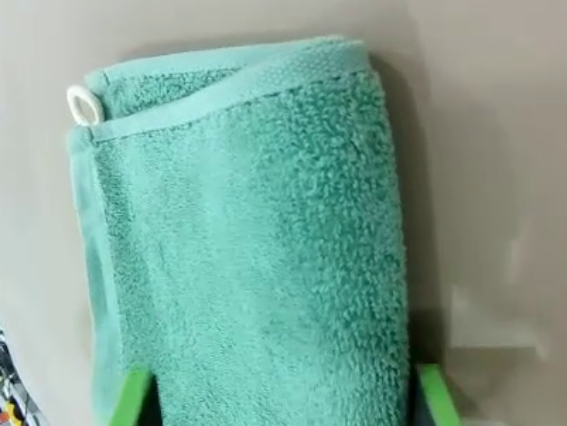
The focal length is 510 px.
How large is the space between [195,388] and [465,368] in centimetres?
11.4

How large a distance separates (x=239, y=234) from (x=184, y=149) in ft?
0.123

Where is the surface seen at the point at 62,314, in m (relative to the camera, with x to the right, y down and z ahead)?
(-0.193, 0.087, 0.416)

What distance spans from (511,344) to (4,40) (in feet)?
1.372

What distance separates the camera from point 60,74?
11.45 inches

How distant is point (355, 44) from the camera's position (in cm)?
12.4

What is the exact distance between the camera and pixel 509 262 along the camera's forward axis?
121 millimetres

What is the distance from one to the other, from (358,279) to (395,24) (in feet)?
0.223

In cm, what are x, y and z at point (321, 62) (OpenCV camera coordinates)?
(0.9, -3.7, 12.2)

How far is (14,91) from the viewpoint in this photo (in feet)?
1.217

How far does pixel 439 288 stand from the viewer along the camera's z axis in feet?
0.452

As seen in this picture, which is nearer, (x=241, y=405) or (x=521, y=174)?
(x=521, y=174)

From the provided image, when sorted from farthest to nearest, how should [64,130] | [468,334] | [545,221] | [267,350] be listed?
1. [64,130]
2. [267,350]
3. [468,334]
4. [545,221]

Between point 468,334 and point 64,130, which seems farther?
point 64,130

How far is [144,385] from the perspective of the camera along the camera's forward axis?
0.405ft

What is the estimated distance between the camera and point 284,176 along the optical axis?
0.138 m

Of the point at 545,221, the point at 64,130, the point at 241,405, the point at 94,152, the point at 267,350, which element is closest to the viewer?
the point at 545,221

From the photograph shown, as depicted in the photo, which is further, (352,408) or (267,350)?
(267,350)

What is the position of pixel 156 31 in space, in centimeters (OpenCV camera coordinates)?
(-5.3, -7.7, 20.5)

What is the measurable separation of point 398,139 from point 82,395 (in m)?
0.435

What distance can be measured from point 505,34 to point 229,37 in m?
0.098

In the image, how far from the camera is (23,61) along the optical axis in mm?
341

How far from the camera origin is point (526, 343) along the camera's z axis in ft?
0.397
